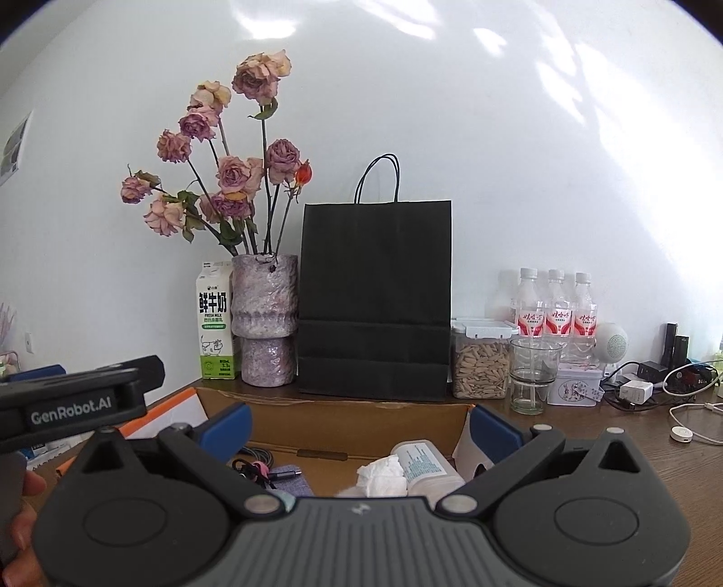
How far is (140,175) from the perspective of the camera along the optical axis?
1.608 feet

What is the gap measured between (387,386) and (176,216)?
458mm

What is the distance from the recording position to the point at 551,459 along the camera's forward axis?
73 millimetres

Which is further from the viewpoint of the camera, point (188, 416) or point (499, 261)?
point (499, 261)

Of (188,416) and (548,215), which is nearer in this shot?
(188,416)

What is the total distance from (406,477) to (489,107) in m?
0.685

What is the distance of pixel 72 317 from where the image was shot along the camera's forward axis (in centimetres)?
81.2

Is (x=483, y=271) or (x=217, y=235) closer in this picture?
(x=217, y=235)

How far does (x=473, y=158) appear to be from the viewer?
0.573 m

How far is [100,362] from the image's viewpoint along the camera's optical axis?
810mm

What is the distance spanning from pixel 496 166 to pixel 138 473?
69.1 centimetres

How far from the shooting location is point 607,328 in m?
0.534

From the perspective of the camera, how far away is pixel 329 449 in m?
0.364

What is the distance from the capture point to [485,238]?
0.594 m

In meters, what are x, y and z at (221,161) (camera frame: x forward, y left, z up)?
(0.443, 0.217, 0.255)

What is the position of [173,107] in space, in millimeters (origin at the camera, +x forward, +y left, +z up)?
(651, 505, 587)

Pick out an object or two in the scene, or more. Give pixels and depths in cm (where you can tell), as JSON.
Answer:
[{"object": "wooden table", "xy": [668, 456]}, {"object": "grey-blue cloth", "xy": [289, 478], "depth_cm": 30.3}]

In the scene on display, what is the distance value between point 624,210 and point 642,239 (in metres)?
0.079
